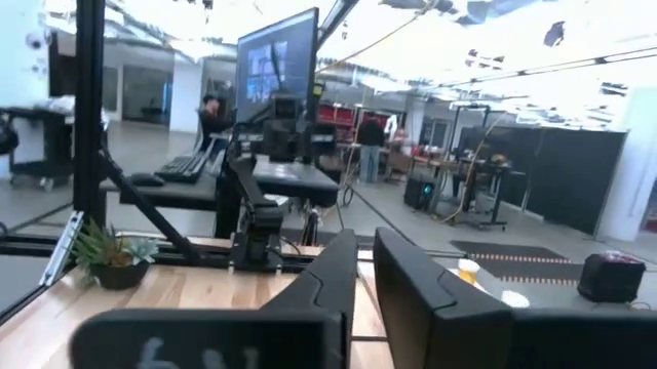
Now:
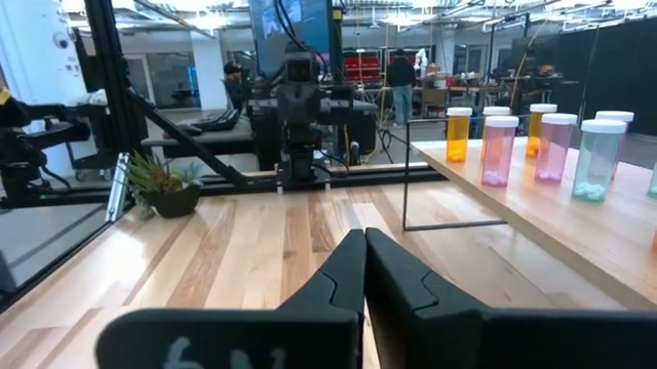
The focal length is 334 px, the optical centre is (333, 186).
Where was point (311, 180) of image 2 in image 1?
[263, 264]
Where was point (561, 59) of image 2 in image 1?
[511, 151]
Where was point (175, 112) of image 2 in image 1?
[140, 127]
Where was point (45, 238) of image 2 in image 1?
out of view
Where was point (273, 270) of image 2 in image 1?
out of view
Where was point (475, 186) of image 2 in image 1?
hidden
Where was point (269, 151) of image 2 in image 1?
[229, 210]
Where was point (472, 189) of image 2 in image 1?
hidden
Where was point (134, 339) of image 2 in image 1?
on the gripper
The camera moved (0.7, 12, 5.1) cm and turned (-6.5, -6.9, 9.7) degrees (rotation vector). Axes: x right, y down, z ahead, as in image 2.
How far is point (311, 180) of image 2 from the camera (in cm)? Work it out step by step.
Match in image 1: (263, 264)
Lens distortion: small
Corrected for the turn = (263, 264) rotated by (6.5, 6.9, -9.7) degrees = (315, 231)
Disparity in y = 231 - 180 = 51 px
Pixels from centre = 231 - 186 = 45 px
Depth = (focal length · move down - pixels from centre · move ahead) / disparity = (334 · 12 - 45 · 5.1) / 51 = (4008 - 229.5) / 51 = 3778.5 / 51 = 74.1 cm
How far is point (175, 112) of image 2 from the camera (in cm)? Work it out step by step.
Match in image 1: (140, 127)
Lens distortion: small
Corrected for the turn = (140, 127) rotated by (6.5, 6.9, -9.7) degrees = (177, 121)
Disparity in y = 121 - 112 = 9 px, too small to triangulate
Estimated depth ≈ 432.6 cm
